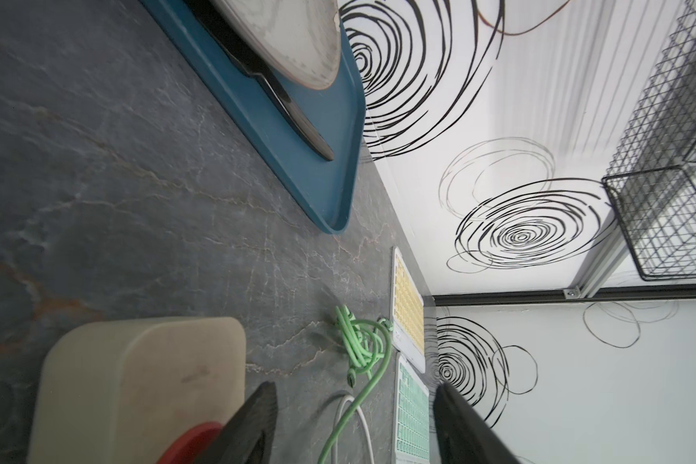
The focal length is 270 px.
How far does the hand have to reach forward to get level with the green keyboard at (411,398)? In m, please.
0.209 metres from the fingertips.
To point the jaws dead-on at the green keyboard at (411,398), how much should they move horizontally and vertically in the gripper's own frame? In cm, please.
It's 8.6 centimetres to the right and 31.4 centimetres down in the gripper's frame.
